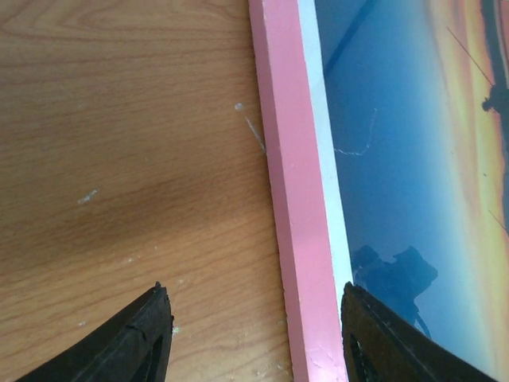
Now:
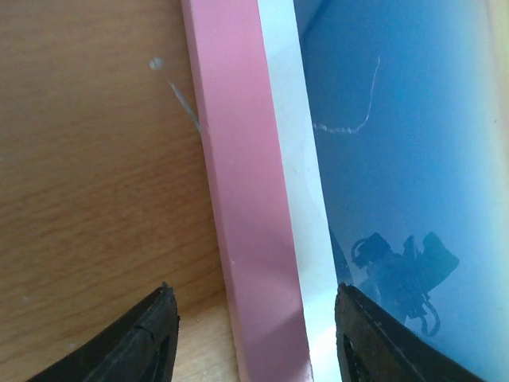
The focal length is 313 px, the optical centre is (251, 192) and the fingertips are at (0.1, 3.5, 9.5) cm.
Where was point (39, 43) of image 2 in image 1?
[172, 91]
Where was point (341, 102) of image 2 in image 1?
[351, 134]
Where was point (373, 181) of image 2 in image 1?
[372, 190]
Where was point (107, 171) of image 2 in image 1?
[207, 171]
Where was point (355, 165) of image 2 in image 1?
[361, 178]
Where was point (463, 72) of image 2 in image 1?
[429, 119]
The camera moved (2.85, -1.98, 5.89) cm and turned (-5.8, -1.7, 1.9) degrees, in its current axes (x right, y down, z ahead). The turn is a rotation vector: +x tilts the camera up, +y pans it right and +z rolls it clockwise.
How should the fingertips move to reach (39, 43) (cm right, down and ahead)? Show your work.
Same point in image 1: (172, 91)
Lens distortion: small
Corrected for the turn = (172, 91) rotated by (5.8, 1.7, -1.9) degrees = (175, 58)
Shift in x = 175 - 39 = 136 px
Pixels from centre = 175 - 251 = -76 px
Depth = (focal length * move right - pixels from centre * move ahead) / shift = (313 * 2.85 - (-76) * 5.89) / 136 = (892.05 - (-447.64)) / 136 = 1339.69 / 136 = 9.9 cm
Right of the camera: about -6.8 cm
Down from the camera: about -4.8 cm
From the fingertips = (right, down, depth) - fingertips = (-6.8, -4.8, 9.9) - (0.1, 3.5, 9.5) = (-6.9, -8.3, 0.4) cm
Between the fingers? no
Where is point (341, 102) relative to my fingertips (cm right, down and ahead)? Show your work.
Same point in image 1: (351, 134)
Lens distortion: small
Corrected for the turn = (351, 134) rotated by (5.8, 1.7, -1.9) degrees = (361, 96)
Shift in x = 361 - 341 = 20 px
Pixels from centre = 361 - 251 = 110 px
Depth = (focal length * move right - pixels from centre * move ahead) / shift = (313 * 2.85 - 110 * 5.89) / 20 = (892.05 - 647.9) / 20 = 244.15 / 20 = 12.2 cm
Right of the camera = (x - centre x) * depth / focal length = (341 - 251) * 12.2 / 313 = 3.5 cm
Down from the camera = (y - centre y) * depth / focal length = (102 - 192) * 12.2 / 313 = -3.5 cm
From the fingertips = (right, down, depth) - fingertips = (3.5, -3.5, 12.2) - (0.1, 3.5, 9.5) = (3.4, -7.0, 2.7) cm
Between the fingers? no
